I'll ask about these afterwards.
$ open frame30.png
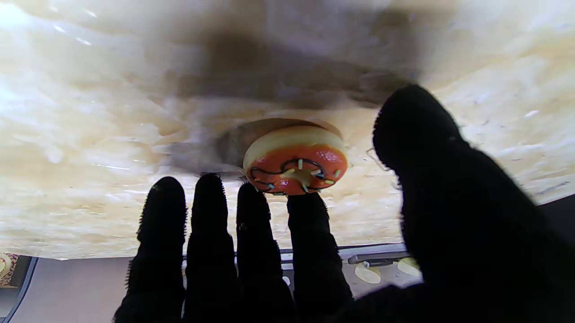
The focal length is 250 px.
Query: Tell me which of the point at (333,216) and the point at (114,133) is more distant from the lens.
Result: Of the point at (333,216) and the point at (114,133), the one sitting further away is the point at (333,216).
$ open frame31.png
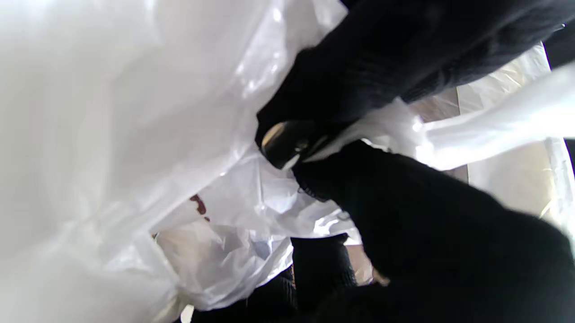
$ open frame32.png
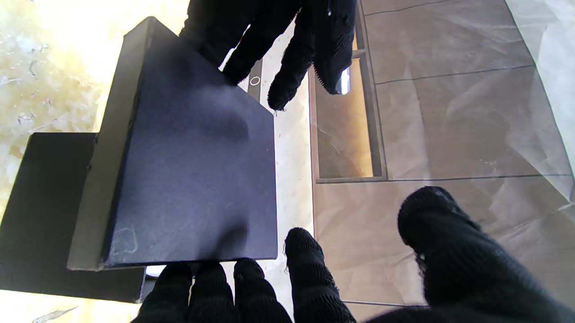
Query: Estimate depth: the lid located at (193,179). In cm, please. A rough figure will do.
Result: Along the camera's viewing axis, the lid located at (193,179) is 13 cm out.
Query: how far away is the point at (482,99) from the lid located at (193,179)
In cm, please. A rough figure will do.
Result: Between the lid located at (193,179) and the point at (482,99), the distance is 63 cm.
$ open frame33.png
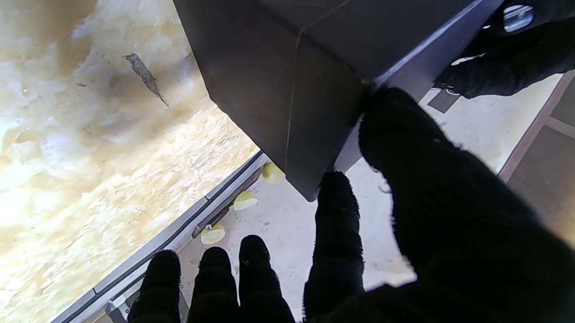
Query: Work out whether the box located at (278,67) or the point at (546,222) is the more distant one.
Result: Of the box located at (278,67) and the point at (546,222), the more remote from the camera is the point at (546,222).
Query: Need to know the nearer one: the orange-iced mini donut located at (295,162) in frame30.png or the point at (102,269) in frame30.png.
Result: Of the orange-iced mini donut located at (295,162) in frame30.png and the point at (102,269) in frame30.png, the one in front from the camera's view is the orange-iced mini donut located at (295,162) in frame30.png.
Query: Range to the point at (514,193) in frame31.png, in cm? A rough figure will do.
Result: The camera sees the point at (514,193) in frame31.png at a depth of 53 cm.
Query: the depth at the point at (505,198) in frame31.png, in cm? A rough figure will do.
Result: The depth at the point at (505,198) in frame31.png is 53 cm.
